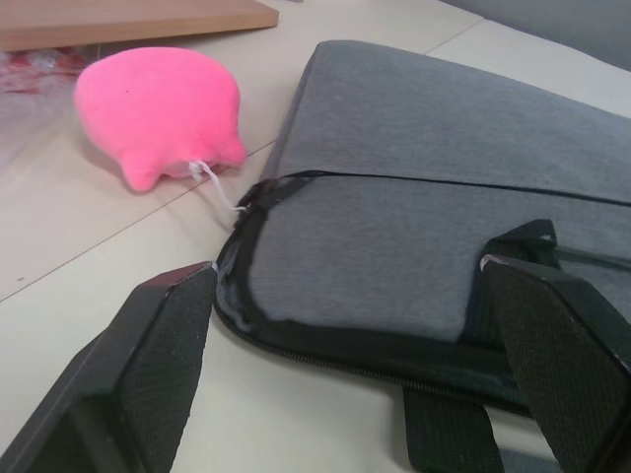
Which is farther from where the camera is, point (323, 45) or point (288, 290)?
point (323, 45)

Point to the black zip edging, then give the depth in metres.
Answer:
[325, 340], 0.148 metres

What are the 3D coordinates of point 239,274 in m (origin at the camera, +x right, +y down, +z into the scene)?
(-0.033, 0.017, 0.166)

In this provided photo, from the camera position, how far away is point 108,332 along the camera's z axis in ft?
0.210

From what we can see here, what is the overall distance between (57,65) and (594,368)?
1.098ft

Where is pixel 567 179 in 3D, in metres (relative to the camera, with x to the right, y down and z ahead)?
(0.136, -0.030, 0.207)

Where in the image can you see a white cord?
(198,168)

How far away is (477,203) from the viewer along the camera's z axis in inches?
7.44

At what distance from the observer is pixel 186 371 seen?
7.7cm

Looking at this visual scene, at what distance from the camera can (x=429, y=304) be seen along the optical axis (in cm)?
15.3

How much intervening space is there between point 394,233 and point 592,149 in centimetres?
15.3

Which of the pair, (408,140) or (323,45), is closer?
(408,140)

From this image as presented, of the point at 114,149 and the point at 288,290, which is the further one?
the point at 114,149

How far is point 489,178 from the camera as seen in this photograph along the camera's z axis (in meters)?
0.202

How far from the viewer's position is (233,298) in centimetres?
16.7

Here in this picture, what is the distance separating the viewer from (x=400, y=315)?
0.493 feet

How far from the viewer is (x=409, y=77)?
0.903 ft

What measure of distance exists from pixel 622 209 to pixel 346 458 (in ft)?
0.604

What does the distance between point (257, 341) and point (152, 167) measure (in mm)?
127
